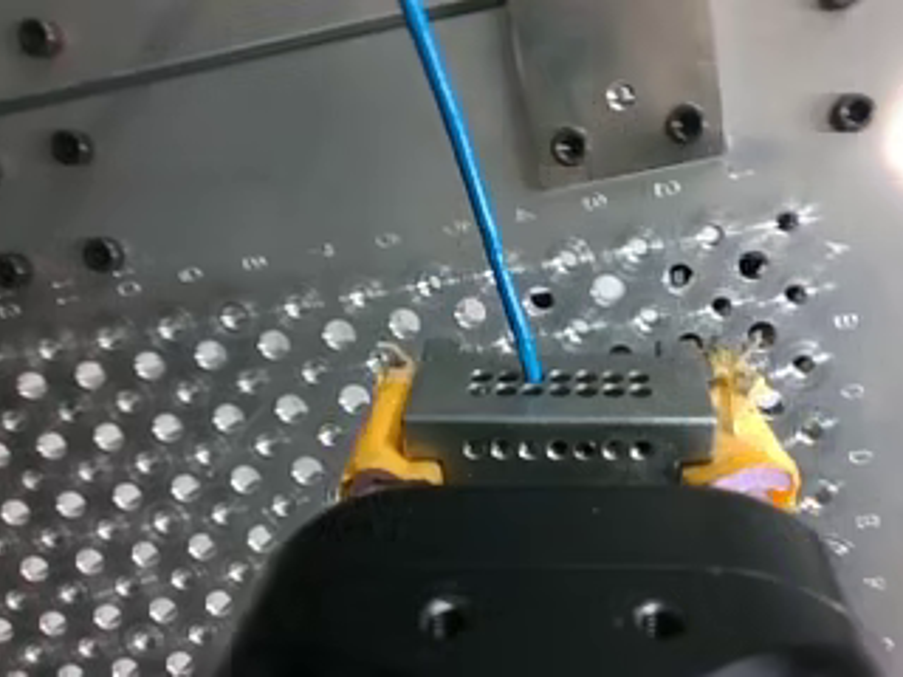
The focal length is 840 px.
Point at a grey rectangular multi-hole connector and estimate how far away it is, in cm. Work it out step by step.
Position in the image: (613, 421)
Edge pixels: (407, 412), (715, 423)
Apparent size = √((715 − 407)² + (423 − 412)²) = 308 px
True size ≈ 4.3 cm
Depth = focal length × true size / apparent size = 840 × 4.3 / 308 = 11.7 cm
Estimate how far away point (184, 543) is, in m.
0.27
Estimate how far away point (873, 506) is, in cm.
24.8
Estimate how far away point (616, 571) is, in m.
0.08
